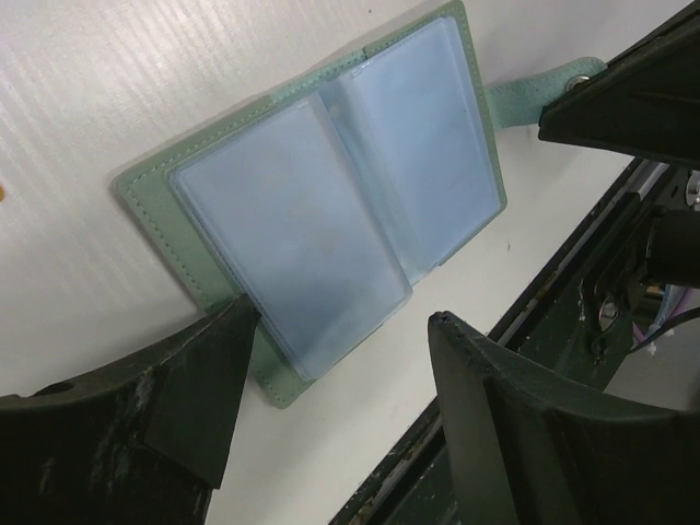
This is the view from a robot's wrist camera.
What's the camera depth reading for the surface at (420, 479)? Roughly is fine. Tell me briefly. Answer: Looks like 24 cm.
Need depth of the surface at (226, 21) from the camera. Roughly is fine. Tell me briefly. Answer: Roughly 14 cm.
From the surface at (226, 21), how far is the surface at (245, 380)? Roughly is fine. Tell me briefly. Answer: My estimate is 12 cm.
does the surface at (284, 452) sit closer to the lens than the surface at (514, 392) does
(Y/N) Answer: N
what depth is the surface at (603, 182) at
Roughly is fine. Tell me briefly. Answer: It's 31 cm away.
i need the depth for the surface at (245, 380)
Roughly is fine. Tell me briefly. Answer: Its depth is about 16 cm.
